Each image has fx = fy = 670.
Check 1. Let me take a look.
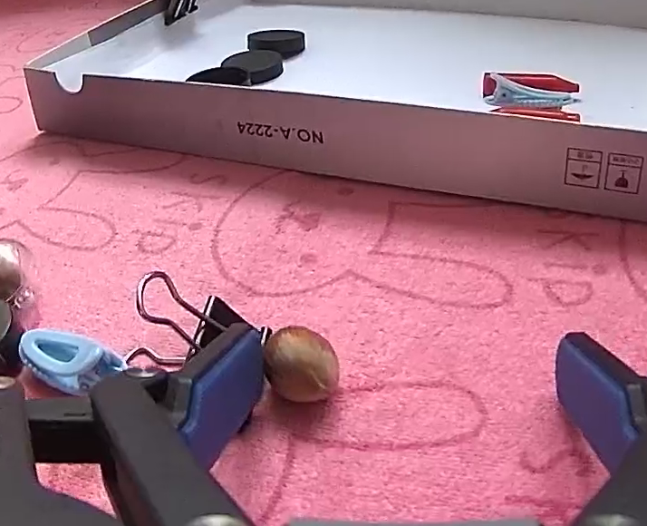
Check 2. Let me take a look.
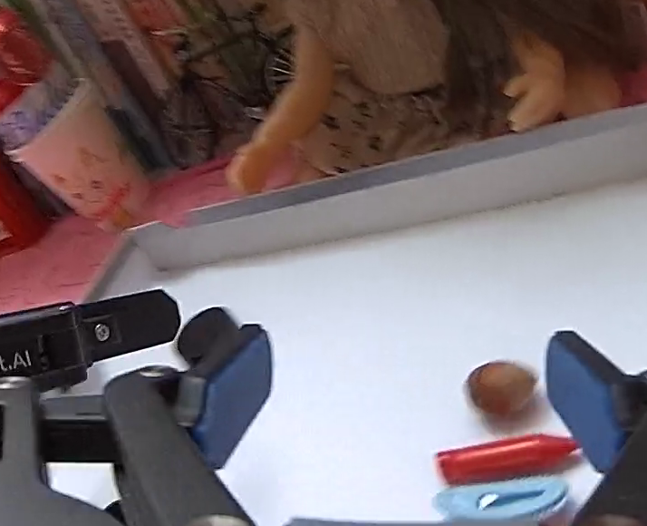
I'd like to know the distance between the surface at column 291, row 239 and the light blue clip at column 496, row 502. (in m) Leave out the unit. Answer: 0.192
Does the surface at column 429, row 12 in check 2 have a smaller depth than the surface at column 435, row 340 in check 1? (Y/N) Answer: N.
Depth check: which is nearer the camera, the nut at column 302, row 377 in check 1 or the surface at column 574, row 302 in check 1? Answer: nut at column 302, row 377 in check 1
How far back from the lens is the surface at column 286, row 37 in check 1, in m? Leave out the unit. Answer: 0.369
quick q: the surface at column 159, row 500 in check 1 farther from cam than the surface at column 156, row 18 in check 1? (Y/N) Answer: N.
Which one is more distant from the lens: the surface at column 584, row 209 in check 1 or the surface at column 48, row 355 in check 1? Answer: surface at column 584, row 209 in check 1
